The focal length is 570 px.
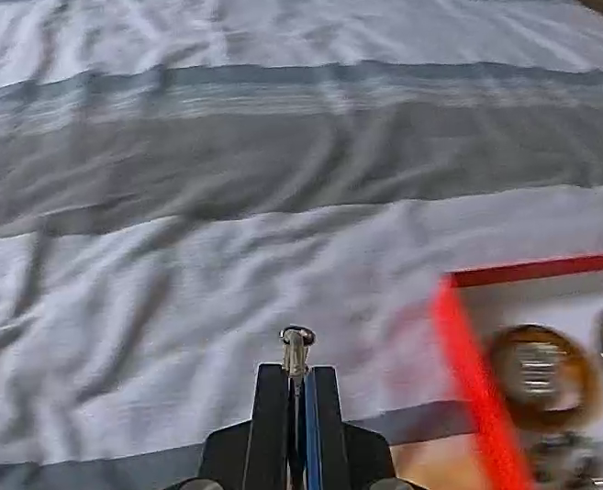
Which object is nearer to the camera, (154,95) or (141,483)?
(141,483)

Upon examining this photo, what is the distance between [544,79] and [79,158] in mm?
565

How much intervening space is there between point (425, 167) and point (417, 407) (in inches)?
9.63

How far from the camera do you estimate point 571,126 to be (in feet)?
1.884

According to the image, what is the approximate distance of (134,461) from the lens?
272mm

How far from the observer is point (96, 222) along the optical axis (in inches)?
15.74

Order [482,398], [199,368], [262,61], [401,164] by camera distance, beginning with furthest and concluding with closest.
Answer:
[262,61], [401,164], [199,368], [482,398]

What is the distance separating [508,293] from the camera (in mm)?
369

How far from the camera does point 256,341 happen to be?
0.336 metres

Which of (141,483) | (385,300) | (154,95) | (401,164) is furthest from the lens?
(154,95)

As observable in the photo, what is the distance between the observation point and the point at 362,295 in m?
0.376

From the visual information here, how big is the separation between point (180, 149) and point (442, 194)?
227mm

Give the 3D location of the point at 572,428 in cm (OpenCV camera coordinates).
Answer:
(16.7, 11.3, 30.7)

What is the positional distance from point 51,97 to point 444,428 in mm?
484

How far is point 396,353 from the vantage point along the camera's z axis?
1.118 feet

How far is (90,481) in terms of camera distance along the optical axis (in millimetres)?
261

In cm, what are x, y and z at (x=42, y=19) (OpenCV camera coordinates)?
(-36.5, -31.7, 69.4)

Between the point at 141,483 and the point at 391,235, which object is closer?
the point at 141,483

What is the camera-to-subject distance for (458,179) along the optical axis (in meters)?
0.480

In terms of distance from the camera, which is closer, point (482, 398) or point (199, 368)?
point (482, 398)

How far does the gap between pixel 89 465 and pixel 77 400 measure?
4.2 cm

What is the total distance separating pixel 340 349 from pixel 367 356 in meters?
0.017

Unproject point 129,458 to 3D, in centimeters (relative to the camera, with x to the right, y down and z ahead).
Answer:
(-9.0, 11.2, 27.3)
